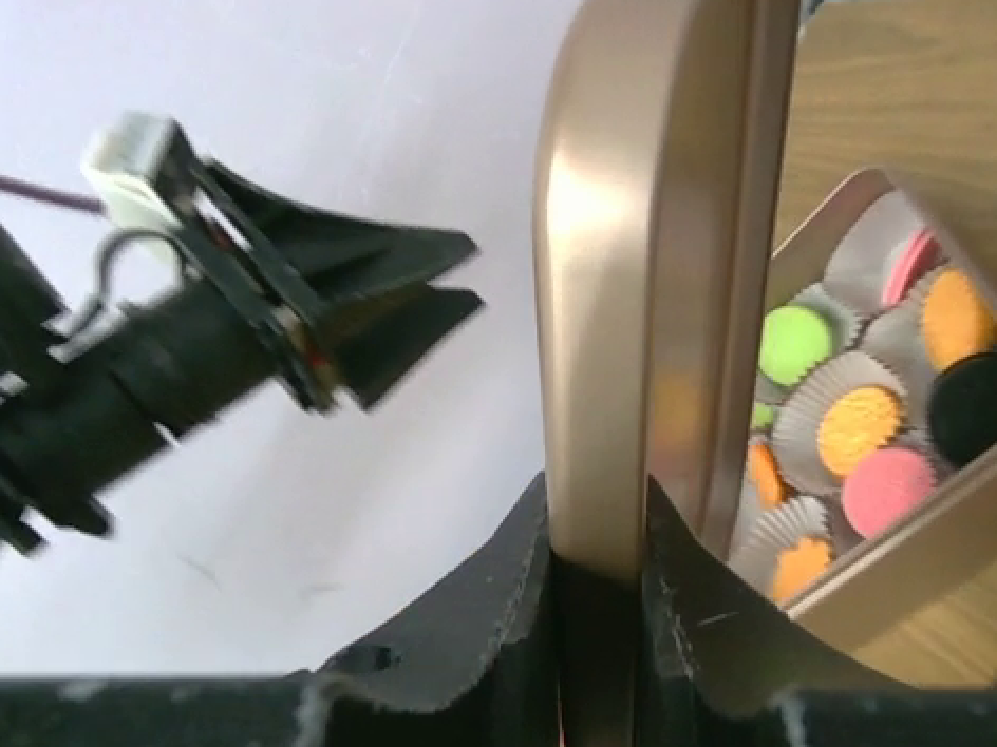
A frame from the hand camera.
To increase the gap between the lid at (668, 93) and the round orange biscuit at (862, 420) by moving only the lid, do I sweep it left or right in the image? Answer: left
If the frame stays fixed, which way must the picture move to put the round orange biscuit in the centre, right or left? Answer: left
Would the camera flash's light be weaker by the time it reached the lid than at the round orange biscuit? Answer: no
